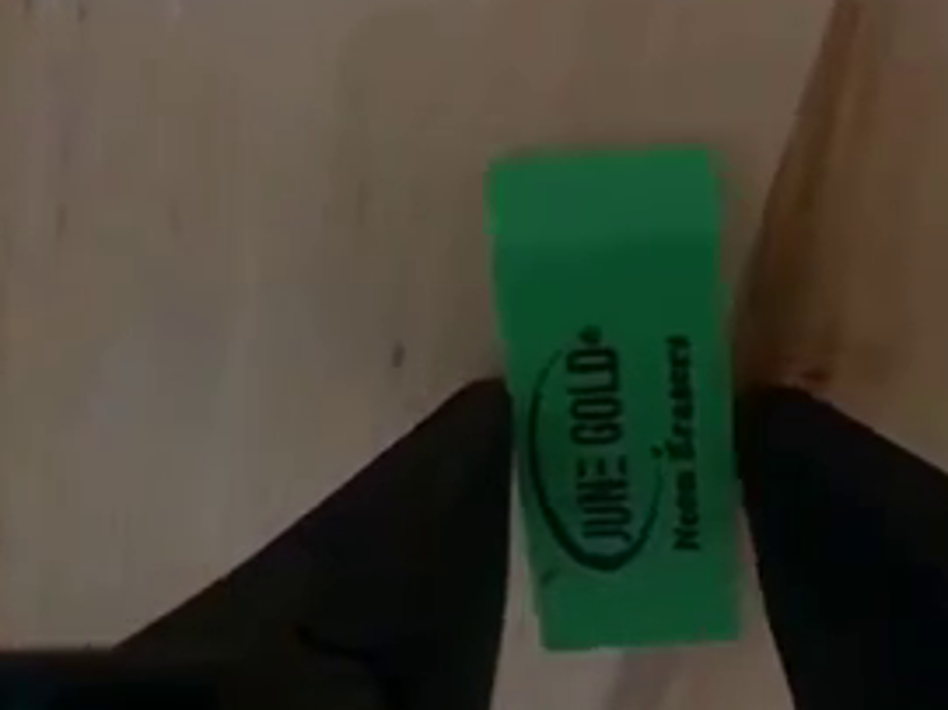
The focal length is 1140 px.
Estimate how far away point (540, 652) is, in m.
0.116
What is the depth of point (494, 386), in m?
0.102
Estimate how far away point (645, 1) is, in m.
0.094
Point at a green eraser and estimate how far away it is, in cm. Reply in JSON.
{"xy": [603, 218], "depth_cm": 9.6}
